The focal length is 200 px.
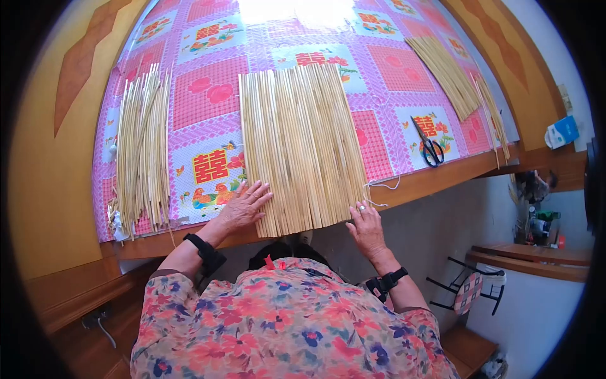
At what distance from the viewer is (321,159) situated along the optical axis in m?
0.544

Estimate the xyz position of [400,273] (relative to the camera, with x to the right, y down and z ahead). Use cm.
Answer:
(22.0, 19.5, 37.3)

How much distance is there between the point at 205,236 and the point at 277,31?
2.485 feet

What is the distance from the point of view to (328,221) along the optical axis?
534 millimetres

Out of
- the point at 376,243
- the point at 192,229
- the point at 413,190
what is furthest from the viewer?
the point at 413,190

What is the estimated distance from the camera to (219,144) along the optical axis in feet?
1.744

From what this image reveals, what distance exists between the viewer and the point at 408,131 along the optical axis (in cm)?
60.1

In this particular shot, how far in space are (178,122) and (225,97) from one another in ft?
0.598

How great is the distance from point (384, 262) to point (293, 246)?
0.831 metres

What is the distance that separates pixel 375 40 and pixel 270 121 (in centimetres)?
61.4

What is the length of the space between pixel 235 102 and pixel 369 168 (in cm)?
46.6

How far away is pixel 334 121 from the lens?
558mm

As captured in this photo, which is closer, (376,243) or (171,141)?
(376,243)

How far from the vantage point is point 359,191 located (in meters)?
0.550

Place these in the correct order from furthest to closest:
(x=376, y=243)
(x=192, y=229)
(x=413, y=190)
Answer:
(x=413, y=190), (x=192, y=229), (x=376, y=243)

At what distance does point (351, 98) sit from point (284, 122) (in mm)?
244

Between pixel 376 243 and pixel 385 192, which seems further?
pixel 385 192

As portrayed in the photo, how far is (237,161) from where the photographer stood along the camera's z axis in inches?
21.13

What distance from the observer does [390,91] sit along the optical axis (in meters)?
0.607

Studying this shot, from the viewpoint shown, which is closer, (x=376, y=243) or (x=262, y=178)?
(x=376, y=243)

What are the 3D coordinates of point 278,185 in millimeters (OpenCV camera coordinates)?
(-69, -7, 525)

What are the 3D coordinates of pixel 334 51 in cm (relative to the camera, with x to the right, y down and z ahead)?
(11.9, -51.6, 59.6)

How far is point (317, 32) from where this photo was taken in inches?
23.36
